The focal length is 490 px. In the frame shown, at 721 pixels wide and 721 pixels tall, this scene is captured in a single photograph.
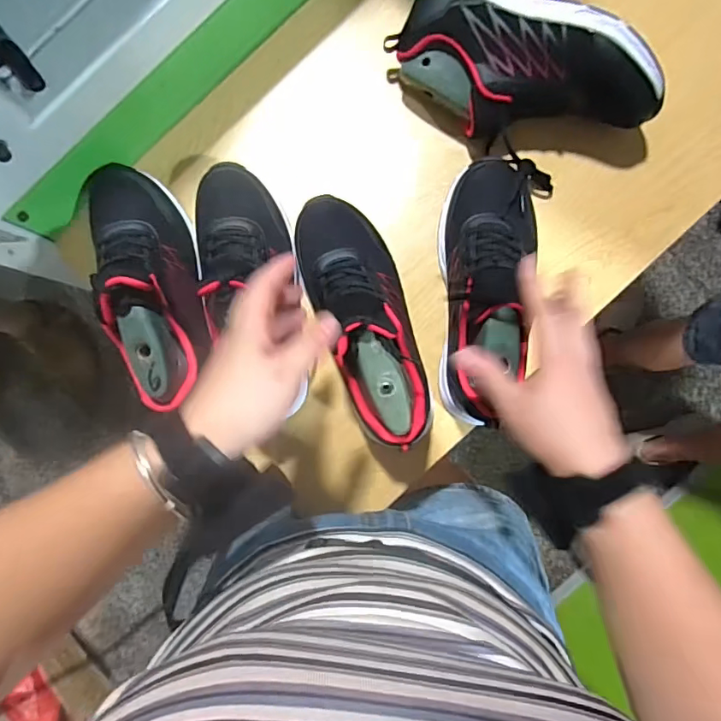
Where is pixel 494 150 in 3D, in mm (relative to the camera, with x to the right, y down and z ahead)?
(146, -229, 542)

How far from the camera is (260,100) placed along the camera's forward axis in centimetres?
55.7

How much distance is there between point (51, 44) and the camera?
42.6 centimetres

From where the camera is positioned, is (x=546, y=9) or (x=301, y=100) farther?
(x=301, y=100)

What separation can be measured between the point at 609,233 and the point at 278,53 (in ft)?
1.370

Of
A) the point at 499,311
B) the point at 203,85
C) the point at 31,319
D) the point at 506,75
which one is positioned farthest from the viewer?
the point at 31,319

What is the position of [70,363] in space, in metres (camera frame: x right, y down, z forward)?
(-0.763, 0.009, 1.286)

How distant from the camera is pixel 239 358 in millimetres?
311

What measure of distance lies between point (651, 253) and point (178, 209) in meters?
0.508

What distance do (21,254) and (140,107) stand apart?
203mm

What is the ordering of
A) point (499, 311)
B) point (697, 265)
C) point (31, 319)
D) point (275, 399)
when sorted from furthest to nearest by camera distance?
1. point (697, 265)
2. point (31, 319)
3. point (499, 311)
4. point (275, 399)

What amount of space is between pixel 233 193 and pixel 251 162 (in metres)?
0.074

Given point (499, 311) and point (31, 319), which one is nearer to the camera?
point (499, 311)

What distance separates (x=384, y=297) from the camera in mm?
470

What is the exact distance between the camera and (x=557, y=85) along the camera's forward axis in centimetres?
48.5

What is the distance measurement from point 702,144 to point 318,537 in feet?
1.894

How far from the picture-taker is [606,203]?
1.774 ft

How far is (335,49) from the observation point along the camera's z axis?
0.555 meters

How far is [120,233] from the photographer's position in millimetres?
481

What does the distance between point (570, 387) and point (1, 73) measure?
0.534 metres

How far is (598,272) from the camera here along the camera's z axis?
1.765 ft

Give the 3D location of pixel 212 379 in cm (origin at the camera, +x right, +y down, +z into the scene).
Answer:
(-9.2, 1.2, 30.6)

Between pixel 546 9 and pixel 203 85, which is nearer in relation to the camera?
pixel 546 9
